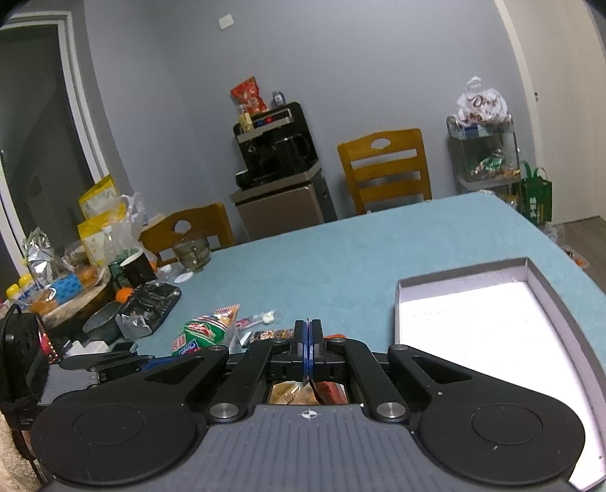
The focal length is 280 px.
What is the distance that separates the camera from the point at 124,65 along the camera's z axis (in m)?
1.026

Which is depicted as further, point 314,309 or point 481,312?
point 314,309

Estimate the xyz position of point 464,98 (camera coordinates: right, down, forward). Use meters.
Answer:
(0.755, -0.784, 1.064)

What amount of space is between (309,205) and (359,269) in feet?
2.715

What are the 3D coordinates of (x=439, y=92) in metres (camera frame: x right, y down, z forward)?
(0.695, -0.889, 1.200)

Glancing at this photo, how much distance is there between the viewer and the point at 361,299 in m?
0.418

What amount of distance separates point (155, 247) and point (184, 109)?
1.111m

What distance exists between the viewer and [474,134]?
3.521ft

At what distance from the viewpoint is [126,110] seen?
3.560 ft

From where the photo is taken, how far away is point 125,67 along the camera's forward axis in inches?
40.80

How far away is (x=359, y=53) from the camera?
3.929ft

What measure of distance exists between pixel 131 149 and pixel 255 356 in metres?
1.493

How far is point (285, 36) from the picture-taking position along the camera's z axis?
1.217 metres

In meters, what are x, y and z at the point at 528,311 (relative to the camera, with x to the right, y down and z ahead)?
(0.276, 0.068, 0.273)

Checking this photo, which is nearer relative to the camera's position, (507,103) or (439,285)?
(439,285)

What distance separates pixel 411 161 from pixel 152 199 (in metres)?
1.322

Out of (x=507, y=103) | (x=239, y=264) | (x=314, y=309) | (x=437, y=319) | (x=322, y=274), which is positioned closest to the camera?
(x=437, y=319)

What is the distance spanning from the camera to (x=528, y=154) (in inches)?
47.85

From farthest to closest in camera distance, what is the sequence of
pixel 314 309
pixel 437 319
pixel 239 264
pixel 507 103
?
pixel 507 103, pixel 239 264, pixel 314 309, pixel 437 319

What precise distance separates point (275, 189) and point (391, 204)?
0.643 meters

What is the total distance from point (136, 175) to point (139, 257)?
0.717 metres

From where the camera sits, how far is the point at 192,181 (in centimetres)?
159.8

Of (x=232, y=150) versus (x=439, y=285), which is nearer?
(x=439, y=285)
